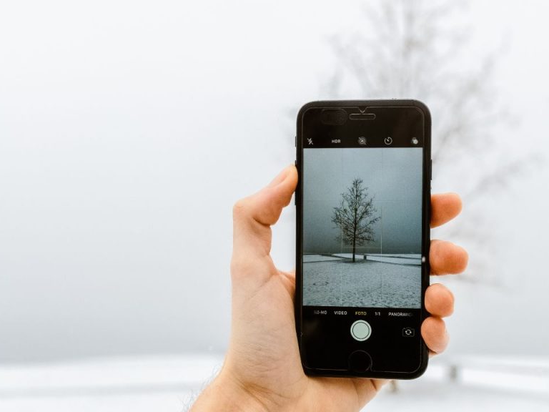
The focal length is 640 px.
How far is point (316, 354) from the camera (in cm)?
32.3
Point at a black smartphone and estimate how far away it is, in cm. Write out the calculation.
Position in the image: (363, 236)
Edge pixels: (361, 377), (365, 101)
Size in the image = √((365 − 361)² + (377 − 101)²) = 276 px
Physical size ≈ 13.9 cm
Depth = focal length × physical size / size in the image = 640 × 13.9 / 276 = 32.2 cm
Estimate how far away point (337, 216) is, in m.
0.323
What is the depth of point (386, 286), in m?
0.325
